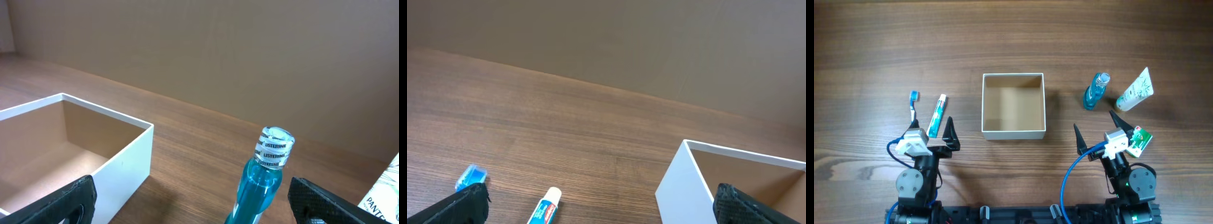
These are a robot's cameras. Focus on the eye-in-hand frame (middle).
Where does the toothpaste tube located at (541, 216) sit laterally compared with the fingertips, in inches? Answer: 2.5 inches to the left.
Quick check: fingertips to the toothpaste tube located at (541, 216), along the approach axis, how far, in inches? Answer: Approx. 4.0 inches.
